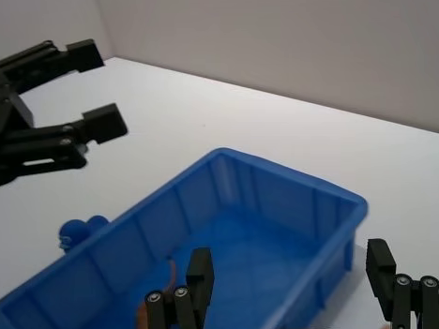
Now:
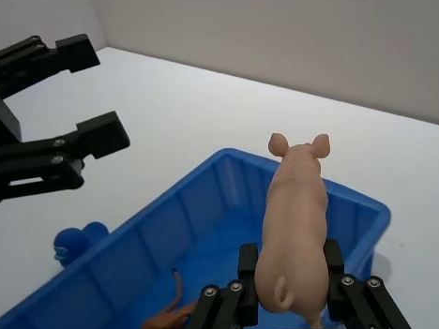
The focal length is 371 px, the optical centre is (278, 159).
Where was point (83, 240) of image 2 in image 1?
[86, 231]
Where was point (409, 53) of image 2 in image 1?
[395, 63]
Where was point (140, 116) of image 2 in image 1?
[142, 120]
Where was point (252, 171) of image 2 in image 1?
[244, 169]
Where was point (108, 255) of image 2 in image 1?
[108, 241]
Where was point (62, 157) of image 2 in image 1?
[69, 140]
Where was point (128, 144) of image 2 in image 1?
[125, 132]
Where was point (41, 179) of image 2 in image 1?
[52, 160]
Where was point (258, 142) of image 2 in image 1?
[251, 144]
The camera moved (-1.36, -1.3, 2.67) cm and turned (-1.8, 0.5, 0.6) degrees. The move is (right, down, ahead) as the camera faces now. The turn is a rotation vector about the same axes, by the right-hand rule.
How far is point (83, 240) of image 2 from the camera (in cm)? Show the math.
In image 1: (86, 231)
Lens distortion: small
Corrected for the turn = (86, 231) rotated by (1.8, -0.5, -0.6) degrees = (84, 221)
Parallax in y = 221 − 240 = -19 px
Pixels from centre = 221 − 159 = 62 px
Depth = (focal length × move down − pixels from centre × move ahead) ÷ parallax = (371 × (-1.3) − 62 × 2.67) ÷ (-19) = (-482.3 − 165.54) ÷ (-19) = -647.84 ÷ (-19) = 34.1 cm
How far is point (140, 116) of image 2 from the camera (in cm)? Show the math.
In image 1: (142, 120)
Lens distortion: small
Corrected for the turn = (142, 120) rotated by (1.8, -0.5, -0.6) degrees = (137, 109)
Parallax in y = 109 − 116 = -7 px, too small to triangulate
Depth by eye ≈ 58.2 cm
